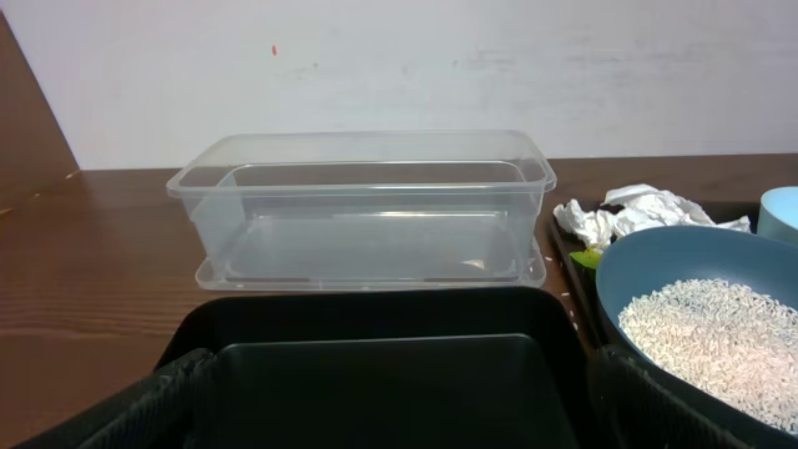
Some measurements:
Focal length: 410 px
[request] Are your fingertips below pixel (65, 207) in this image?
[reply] yes
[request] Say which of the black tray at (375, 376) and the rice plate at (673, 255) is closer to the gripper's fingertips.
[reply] black tray
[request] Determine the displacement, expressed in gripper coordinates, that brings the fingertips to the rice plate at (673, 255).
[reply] right by 0.234 m / down by 0.102 m / forward by 0.228 m
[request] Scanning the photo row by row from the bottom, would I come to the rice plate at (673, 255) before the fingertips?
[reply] no
